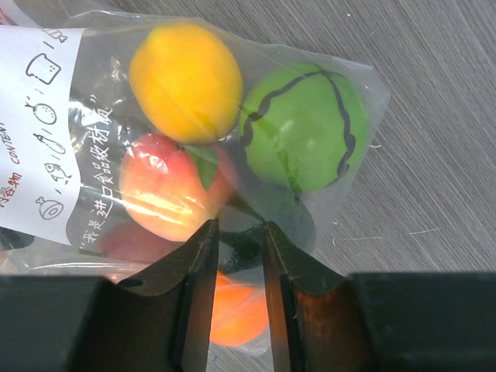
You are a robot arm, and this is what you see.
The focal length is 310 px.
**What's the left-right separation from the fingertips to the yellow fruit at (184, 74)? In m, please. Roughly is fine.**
left: 0.03

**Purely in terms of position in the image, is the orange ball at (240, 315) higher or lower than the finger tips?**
lower

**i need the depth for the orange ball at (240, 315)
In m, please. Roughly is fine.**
0.20

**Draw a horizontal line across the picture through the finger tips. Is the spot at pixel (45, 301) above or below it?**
below

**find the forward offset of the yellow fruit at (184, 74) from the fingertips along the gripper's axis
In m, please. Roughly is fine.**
0.06

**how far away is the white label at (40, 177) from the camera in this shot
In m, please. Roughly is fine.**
0.13

